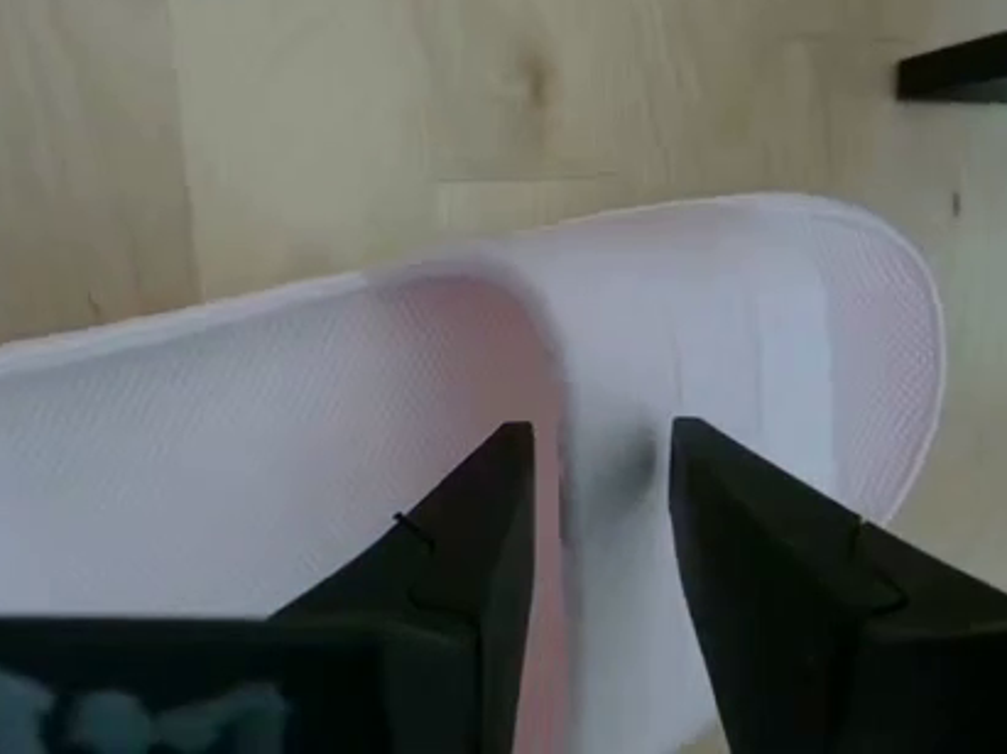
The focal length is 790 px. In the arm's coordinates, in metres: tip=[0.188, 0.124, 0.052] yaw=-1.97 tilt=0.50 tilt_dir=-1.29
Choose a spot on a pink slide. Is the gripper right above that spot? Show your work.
Pink slide: at (145, 468)
Spot straight below the gripper: (499, 409)
Error right in the image ≈ -0.059 m
Error up in the image ≈ -0.009 m
Image right, in the arm's axes = (cos(yaw), sin(yaw)) = (cos(-1.97), sin(-1.97)) = (-0.389, -0.921)
Image up, in the arm's axes = (-sin(yaw), cos(yaw)) = (0.921, -0.389)
Move = error right · image right + error up · image up = -0.059 · (-0.389, -0.921) + (-0.009) · (0.921, -0.389) = (0.015, 0.058) m
New position = tip + move = (0.188, 0.124) + (0.015, 0.058) = (0.203, 0.182) m
Distance to move = √(0.015² + 0.058²) = 0.060 m
Lined up (within 0.02 m)? 0.060 ≥ 0.02, so no
